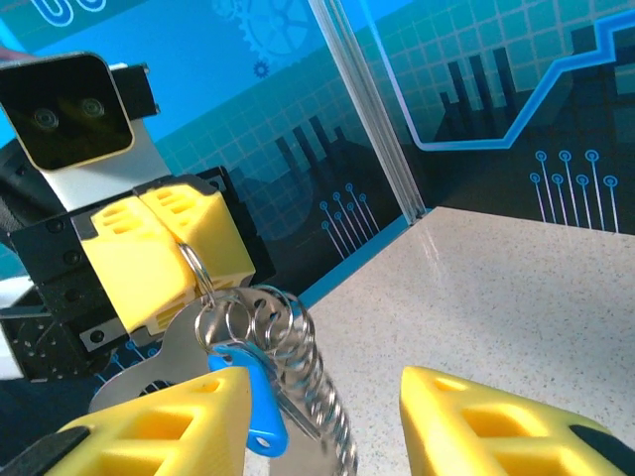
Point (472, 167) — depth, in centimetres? 71.8
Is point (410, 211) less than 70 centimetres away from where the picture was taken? nope
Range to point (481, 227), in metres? 0.728
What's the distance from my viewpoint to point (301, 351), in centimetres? 13.5
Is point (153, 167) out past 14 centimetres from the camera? yep
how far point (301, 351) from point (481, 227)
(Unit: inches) 26.5
